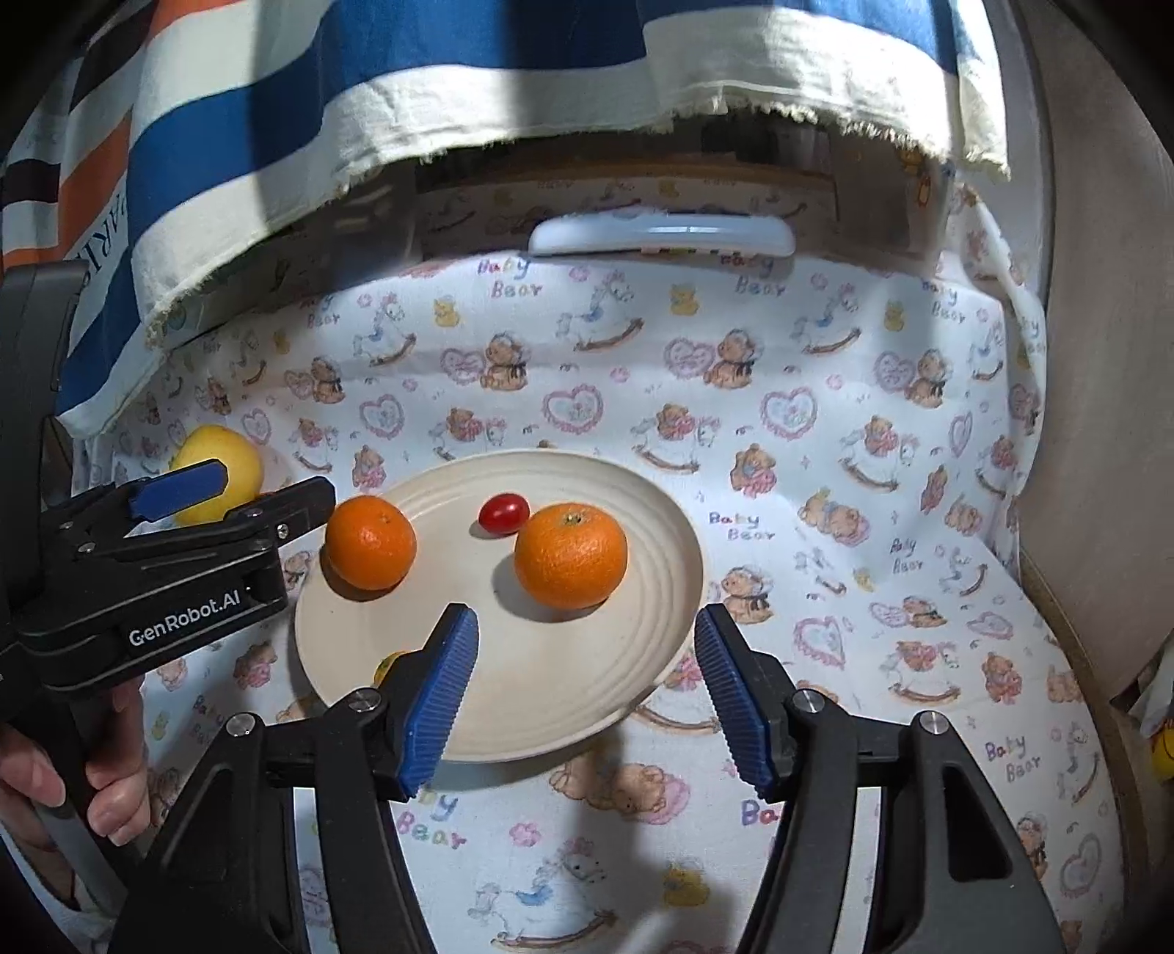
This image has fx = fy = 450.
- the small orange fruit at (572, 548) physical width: 49 millimeters
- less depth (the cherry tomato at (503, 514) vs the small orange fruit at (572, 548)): the small orange fruit
